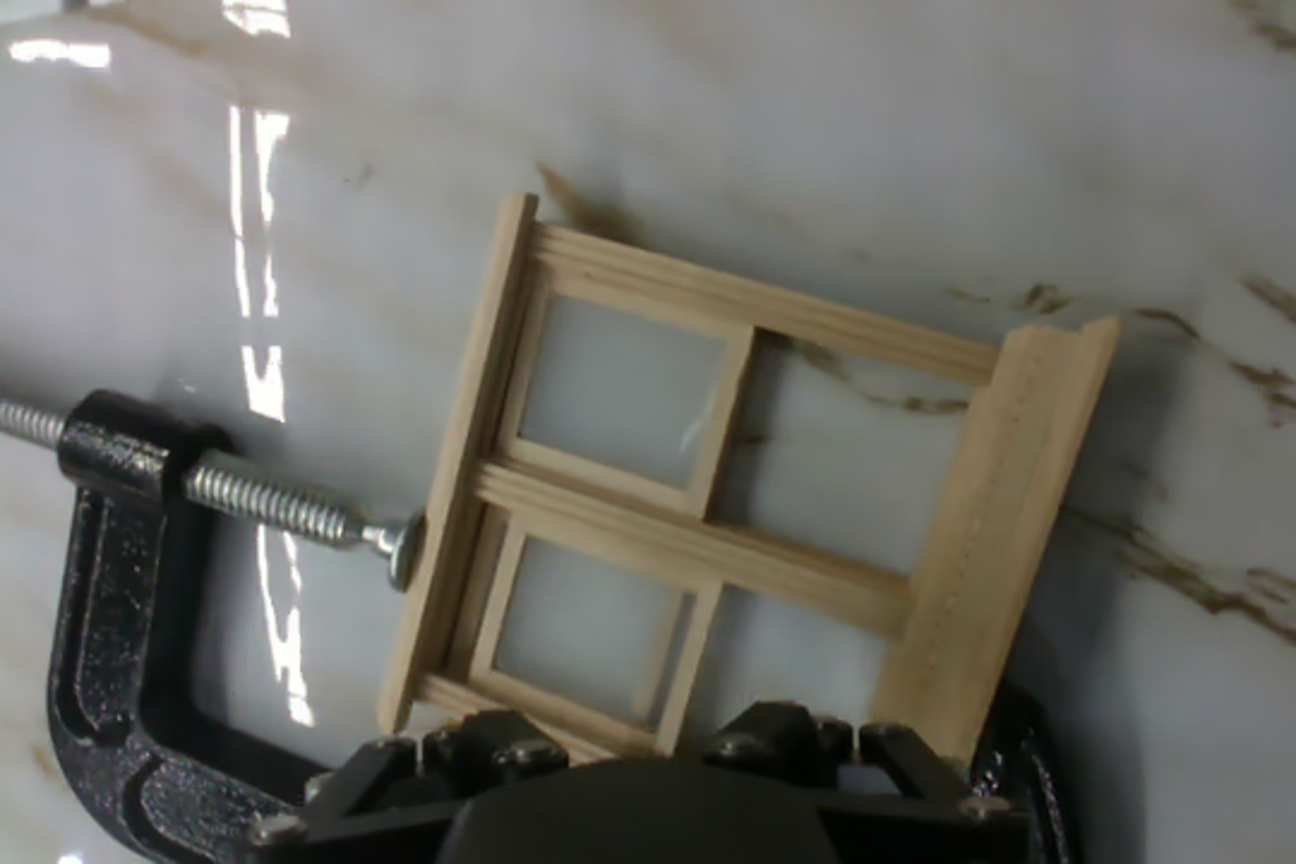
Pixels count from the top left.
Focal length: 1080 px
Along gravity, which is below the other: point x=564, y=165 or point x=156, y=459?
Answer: point x=564, y=165
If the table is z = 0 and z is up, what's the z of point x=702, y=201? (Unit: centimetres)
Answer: about 0.0 centimeters
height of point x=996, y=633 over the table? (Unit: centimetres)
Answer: about 2.4 centimeters
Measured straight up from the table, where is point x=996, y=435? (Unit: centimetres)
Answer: about 1.8 centimeters
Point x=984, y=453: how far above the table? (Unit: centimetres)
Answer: about 1.5 centimeters
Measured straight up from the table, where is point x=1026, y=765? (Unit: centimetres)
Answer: about 1.8 centimeters
